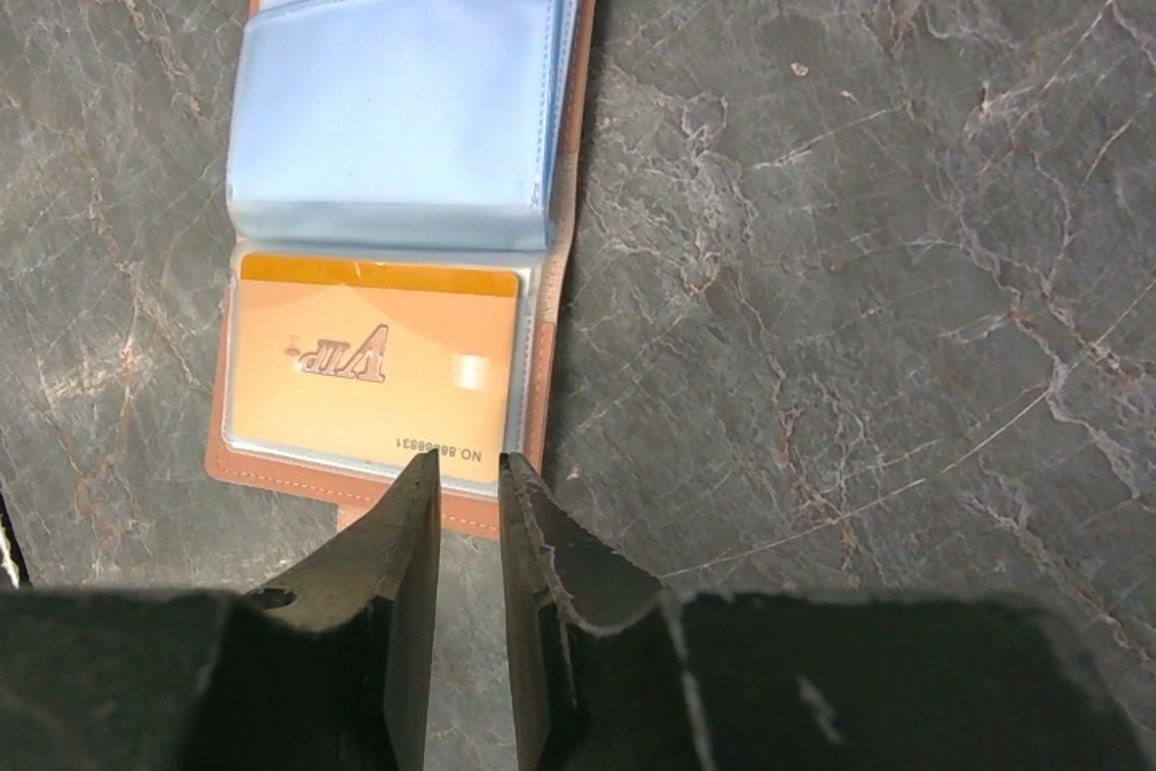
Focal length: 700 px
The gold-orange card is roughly 0.055 m across.
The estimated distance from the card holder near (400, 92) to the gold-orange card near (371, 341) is 0.064 m.
